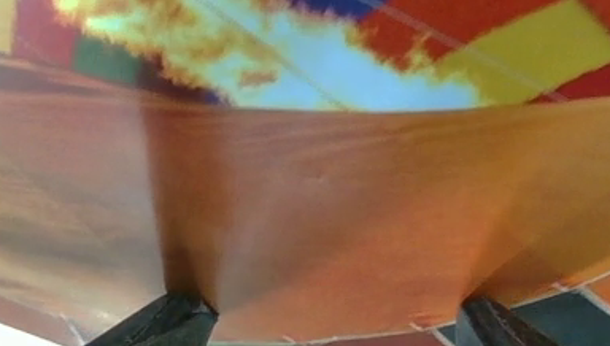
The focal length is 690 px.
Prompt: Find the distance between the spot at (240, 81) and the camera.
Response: It's 0.103 m away.

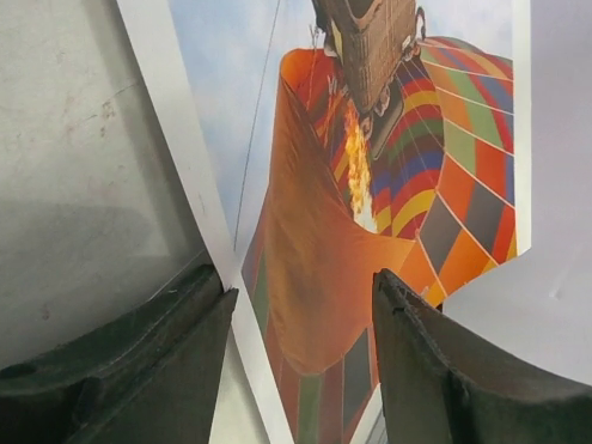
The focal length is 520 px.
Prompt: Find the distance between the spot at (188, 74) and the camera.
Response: It's 0.126 m away.

